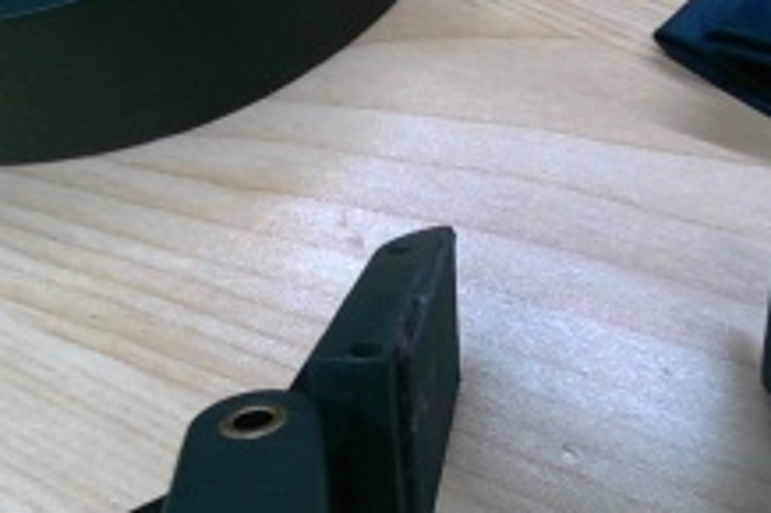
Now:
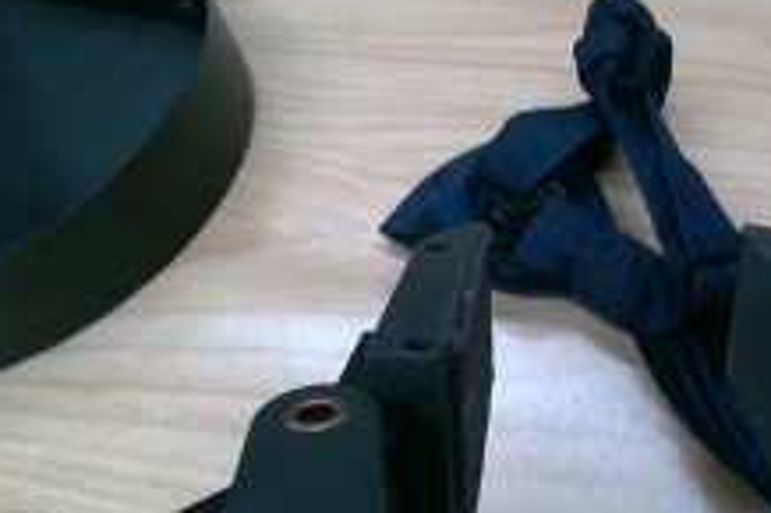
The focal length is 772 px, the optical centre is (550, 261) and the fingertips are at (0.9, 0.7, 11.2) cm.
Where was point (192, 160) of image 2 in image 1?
out of view
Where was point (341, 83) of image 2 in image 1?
out of view
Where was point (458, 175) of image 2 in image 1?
out of view
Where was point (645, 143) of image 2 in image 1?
out of view
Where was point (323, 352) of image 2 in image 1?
[574, 183]
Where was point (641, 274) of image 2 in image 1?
out of view
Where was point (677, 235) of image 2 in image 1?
out of view
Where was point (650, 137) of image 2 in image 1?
out of view
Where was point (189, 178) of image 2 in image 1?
out of view
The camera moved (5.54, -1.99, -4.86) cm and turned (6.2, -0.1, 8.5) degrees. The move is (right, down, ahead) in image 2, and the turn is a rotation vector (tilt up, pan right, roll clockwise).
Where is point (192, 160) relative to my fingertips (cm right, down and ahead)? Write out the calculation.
In image 1: out of view, so can't triangulate
Estimated depth: about 18.9 cm
Right of the camera = (x - centre x) * depth / focal length = (192 - 550) * 18.9 / 772 = -8.8 cm
Down from the camera = (y - centre y) * depth / focal length = (160 - 261) * 18.9 / 772 = -2.5 cm
From the fingertips = (right, down, depth) - fingertips = (-8.8, -2.5, 18.9) - (0.9, 0.7, 11.2) = (-9.7, -3.2, 7.7) cm
Is that point where the fingertips would close? no
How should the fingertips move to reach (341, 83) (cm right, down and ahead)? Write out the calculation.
In image 1: out of view, so can't triangulate
Estimated depth: about 22.9 cm
Right of the camera = (x - centre x) * depth / focal length = (341 - 550) * 22.9 / 772 = -6.2 cm
Down from the camera = (y - centre y) * depth / focal length = (83 - 261) * 22.9 / 772 = -5.3 cm
From the fingertips = (right, down, depth) - fingertips = (-6.2, -5.3, 22.9) - (0.9, 0.7, 11.2) = (-7.1, -6.0, 11.7) cm
Is that point where the fingertips would close? no
